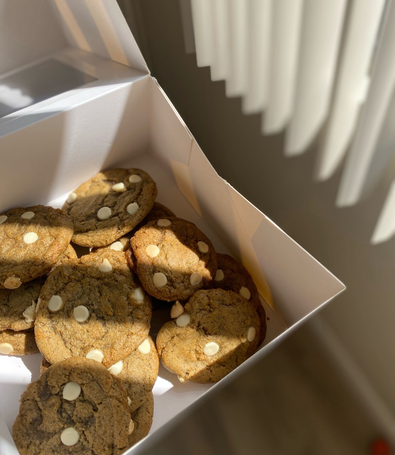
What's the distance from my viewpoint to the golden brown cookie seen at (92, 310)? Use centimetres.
~37.6 cm.
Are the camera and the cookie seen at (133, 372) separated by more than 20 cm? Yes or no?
Yes.
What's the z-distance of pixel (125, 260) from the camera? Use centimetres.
~40.1 cm.
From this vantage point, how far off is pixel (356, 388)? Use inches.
~18.5 in.
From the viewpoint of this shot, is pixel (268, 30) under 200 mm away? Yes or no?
No.
